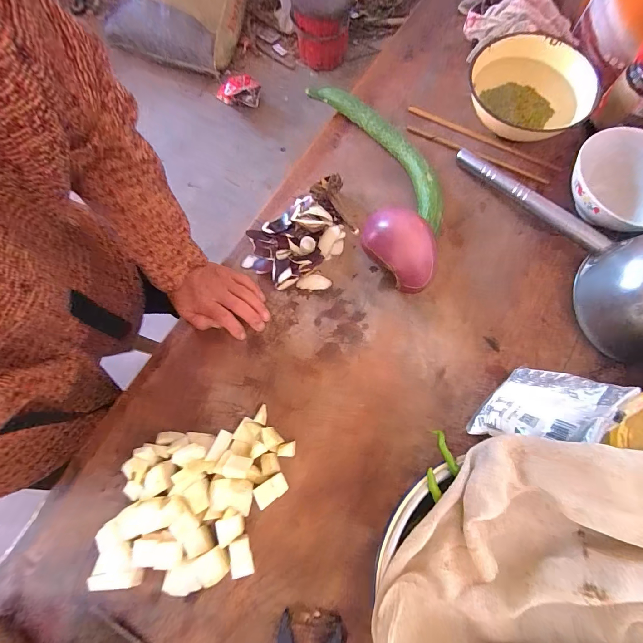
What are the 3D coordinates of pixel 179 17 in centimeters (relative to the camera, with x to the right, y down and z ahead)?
(-49.0, -104.8, 120.2)

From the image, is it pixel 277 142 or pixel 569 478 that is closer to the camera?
pixel 569 478

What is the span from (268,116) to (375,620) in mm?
1523

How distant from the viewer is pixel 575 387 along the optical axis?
1.021ft

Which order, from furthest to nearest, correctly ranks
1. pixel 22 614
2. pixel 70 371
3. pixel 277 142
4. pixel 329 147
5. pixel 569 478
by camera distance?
pixel 277 142 → pixel 329 147 → pixel 70 371 → pixel 22 614 → pixel 569 478

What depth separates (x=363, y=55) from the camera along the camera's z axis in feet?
4.719

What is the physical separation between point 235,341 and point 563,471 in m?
0.376

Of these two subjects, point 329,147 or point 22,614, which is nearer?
point 22,614

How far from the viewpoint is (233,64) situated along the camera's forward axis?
1.402 m

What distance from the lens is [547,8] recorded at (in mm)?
518

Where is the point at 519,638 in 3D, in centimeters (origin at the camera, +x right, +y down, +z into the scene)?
(18.2, 29.1, 27.7)

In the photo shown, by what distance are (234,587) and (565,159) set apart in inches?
28.19

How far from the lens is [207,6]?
125.5cm

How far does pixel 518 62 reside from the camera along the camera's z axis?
498 millimetres

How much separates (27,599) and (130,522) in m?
0.150

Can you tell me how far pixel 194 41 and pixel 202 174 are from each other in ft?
1.502

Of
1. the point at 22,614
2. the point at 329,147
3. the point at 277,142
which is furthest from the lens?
the point at 277,142

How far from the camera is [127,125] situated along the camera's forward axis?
34.4 cm

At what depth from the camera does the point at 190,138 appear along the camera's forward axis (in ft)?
4.254

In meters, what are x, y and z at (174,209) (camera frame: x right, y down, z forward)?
(-0.183, -0.138, 0.421)

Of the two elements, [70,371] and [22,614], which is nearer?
[22,614]

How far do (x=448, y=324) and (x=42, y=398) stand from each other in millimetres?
538

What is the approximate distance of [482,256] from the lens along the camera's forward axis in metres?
0.452
